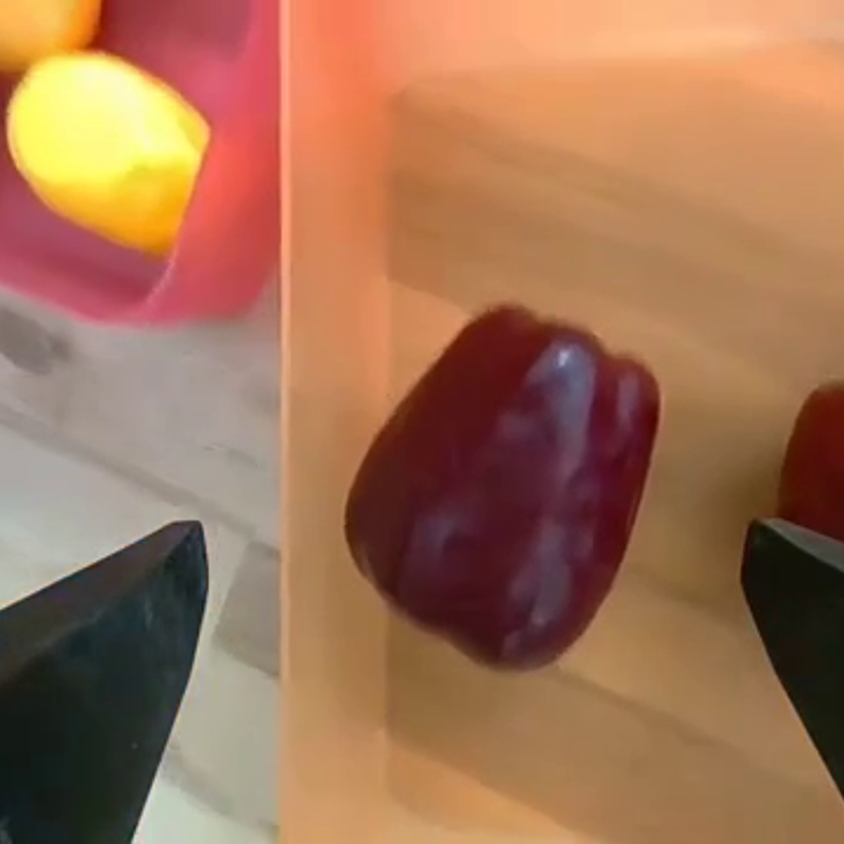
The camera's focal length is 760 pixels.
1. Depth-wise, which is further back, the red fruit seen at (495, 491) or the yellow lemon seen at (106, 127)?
the yellow lemon
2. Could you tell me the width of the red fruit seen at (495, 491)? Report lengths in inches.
2.5 in
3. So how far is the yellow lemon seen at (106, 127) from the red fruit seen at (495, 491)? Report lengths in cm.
14.3 cm
